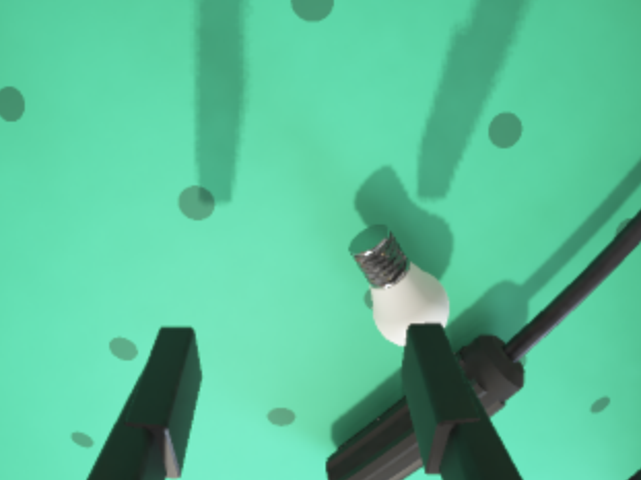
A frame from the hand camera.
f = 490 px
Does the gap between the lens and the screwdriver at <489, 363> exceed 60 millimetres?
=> yes
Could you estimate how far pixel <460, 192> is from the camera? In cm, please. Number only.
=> 12.8
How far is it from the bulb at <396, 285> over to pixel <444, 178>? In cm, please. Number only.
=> 3.1
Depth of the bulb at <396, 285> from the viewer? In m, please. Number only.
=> 0.120
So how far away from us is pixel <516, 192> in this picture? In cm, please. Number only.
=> 12.8
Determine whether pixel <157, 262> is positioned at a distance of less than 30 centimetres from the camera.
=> yes
